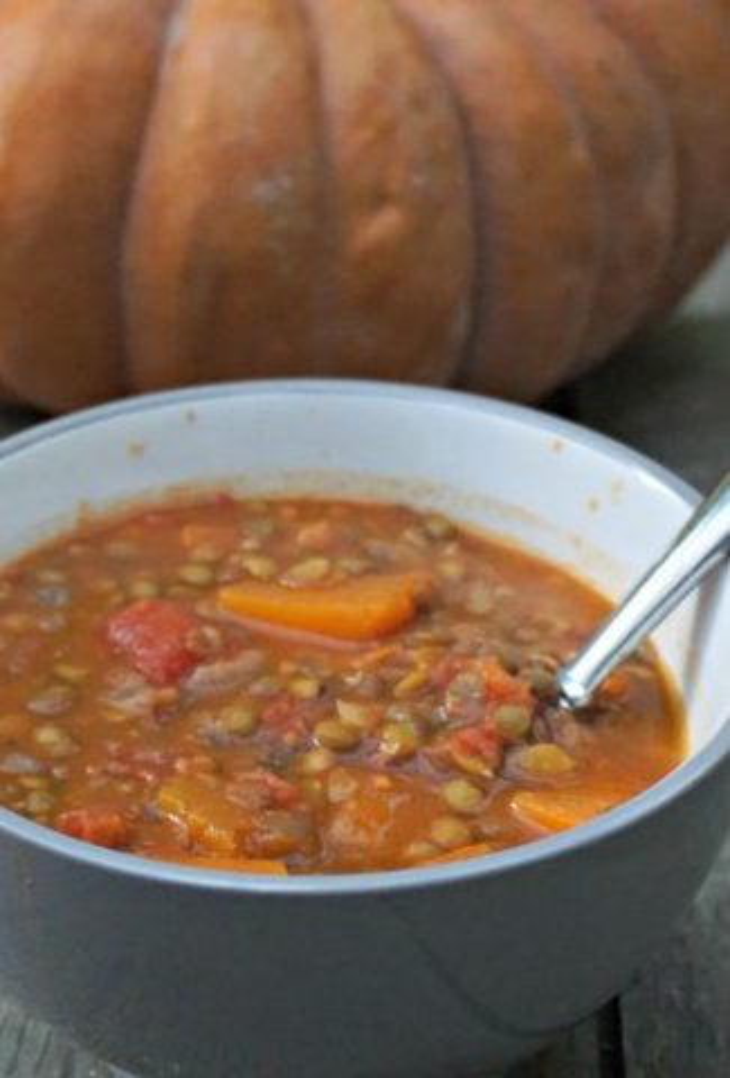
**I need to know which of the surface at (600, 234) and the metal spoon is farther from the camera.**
surface at (600, 234)

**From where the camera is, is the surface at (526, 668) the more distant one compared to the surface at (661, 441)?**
No

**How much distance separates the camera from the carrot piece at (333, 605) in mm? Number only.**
602

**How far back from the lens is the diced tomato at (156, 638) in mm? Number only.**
590

